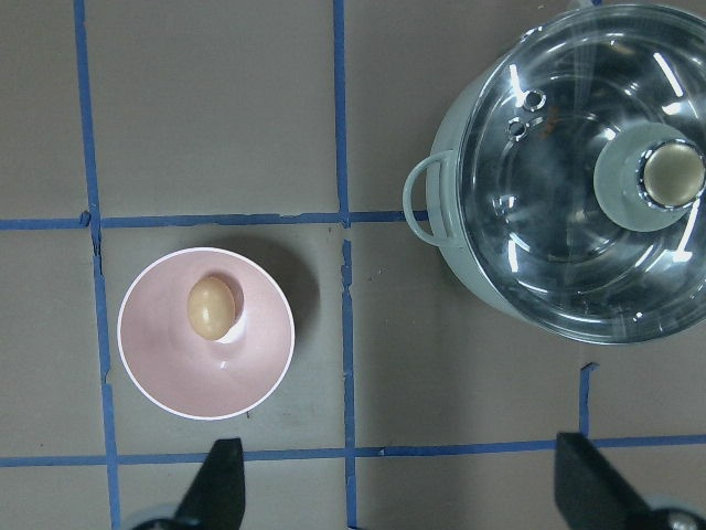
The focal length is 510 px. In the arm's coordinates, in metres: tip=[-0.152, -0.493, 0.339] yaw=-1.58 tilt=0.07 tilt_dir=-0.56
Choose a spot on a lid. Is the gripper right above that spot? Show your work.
Lid: pixel (552, 222)
Where the gripper would land: (359, 306)
Offset right in the image ≈ 0.172 m
Offset up in the image ≈ 0.078 m
Image right, in the arm's axes = (cos(yaw), sin(yaw)) = (cos(-1.58), sin(-1.58)) = (-0.009, -1.000)
Image up, in the arm's axes = (-sin(yaw), cos(yaw)) = (1.000, -0.009)
Move = offset right × image right + offset up × image up = 0.172 × (-0.009, -1.000) + 0.078 × (1.000, -0.009) = (0.076, -0.173) m
New position = tip + move = (-0.152, -0.493) + (0.076, -0.173) = (-0.076, -0.666) m
Length of the move = √(0.076² + (-0.173)²) = 0.189 m
Lined up (within 0.02 m)? 0.189 ≥ 0.02, so no
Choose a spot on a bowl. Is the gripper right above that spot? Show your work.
Bowl: pixel (221, 381)
Where the gripper would land: (359, 306)
Offset right in the image ≈ -0.130 m
Offset up in the image ≈ -0.062 m
Image right, in the arm's axes = (cos(yaw), sin(yaw)) = (cos(-1.58), sin(-1.58)) = (-0.009, -1.000)
Image up, in the arm's axes = (-sin(yaw), cos(yaw)) = (1.000, -0.009)
Move = offset right × image right + offset up × image up = -0.130 × (-0.009, -1.000) + (-0.062) × (1.000, -0.009) = (-0.061, 0.131) m
New position = tip + move = (-0.152, -0.493) + (-0.061, 0.131) = (-0.213, -0.362) m
Length of the move = √((-0.061)² + 0.131²) = 0.145 m
Lined up (within 0.02 m)? 0.145 ≥ 0.02, so no
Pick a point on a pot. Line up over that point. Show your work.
Pot: pixel (440, 178)
Where the gripper would land: (359, 306)
Offset right in the image ≈ 0.058 m
Offset up in the image ≈ 0.110 m
Image right, in the arm's axes = (cos(yaw), sin(yaw)) = (cos(-1.58), sin(-1.58)) = (-0.009, -1.000)
Image up, in the arm's axes = (-sin(yaw), cos(yaw)) = (1.000, -0.009)
Move = offset right × image right + offset up × image up = 0.058 × (-0.009, -1.000) + 0.110 × (1.000, -0.009) = (0.109, -0.059) m
New position = tip + move = (-0.152, -0.493) + (0.109, -0.059) = (-0.043, -0.552) m
Length of the move = √(0.109² + (-0.059)²) = 0.124 m
Already lined up (within 0.02 m)? 0.124 ≥ 0.02, so no
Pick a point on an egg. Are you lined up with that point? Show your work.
Egg: pixel (210, 308)
Where the gripper would land: (359, 306)
Offset right in the image ≈ -0.135 m
Offset up in the image ≈ 0.007 m
Image right, in the arm's axes = (cos(yaw), sin(yaw)) = (cos(-1.58), sin(-1.58)) = (-0.009, -1.000)
Image up, in the arm's axes = (-sin(yaw), cos(yaw)) = (1.000, -0.009)
Move = offset right × image right + offset up × image up = -0.135 × (-0.009, -1.000) + 0.007 × (1.000, -0.009) = (0.008, 0.135) m
New position = tip + move = (-0.152, -0.493) + (0.008, 0.135) = (-0.144, -0.358) m
Length of the move = √(0.008² + 0.135²) = 0.135 m
Lined up (within 0.02 m)? 0.135 ≥ 0.02, so no
